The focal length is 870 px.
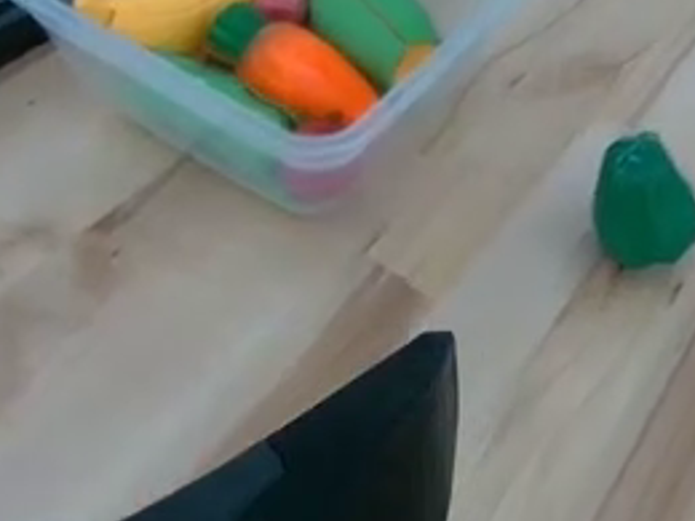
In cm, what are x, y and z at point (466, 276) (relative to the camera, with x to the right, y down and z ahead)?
(5.2, 0.7, 37.3)

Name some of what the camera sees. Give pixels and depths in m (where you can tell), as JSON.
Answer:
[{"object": "dark green pepper", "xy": [648, 207], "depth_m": 0.345}, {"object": "clear tupperware", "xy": [191, 20]}, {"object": "orange carrot", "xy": [303, 70], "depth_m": 0.389}]

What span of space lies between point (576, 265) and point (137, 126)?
0.674 ft

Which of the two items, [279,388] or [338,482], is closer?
[338,482]

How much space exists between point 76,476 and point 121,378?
38 mm

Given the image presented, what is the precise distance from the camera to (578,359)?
1.148 feet

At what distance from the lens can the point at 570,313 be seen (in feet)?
1.192

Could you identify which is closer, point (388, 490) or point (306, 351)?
point (388, 490)

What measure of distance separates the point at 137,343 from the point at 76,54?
12.6cm

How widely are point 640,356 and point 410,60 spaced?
16.6 centimetres

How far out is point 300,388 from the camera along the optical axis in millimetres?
342

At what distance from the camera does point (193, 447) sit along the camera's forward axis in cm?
32.7

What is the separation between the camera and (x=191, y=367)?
34.5cm

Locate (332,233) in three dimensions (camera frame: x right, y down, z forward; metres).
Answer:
(-0.005, -0.012, 0.384)

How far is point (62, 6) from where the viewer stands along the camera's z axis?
0.355m

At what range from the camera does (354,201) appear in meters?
0.394

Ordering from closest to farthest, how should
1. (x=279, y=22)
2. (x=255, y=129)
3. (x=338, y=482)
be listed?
(x=338, y=482), (x=255, y=129), (x=279, y=22)

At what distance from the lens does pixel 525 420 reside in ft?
1.096
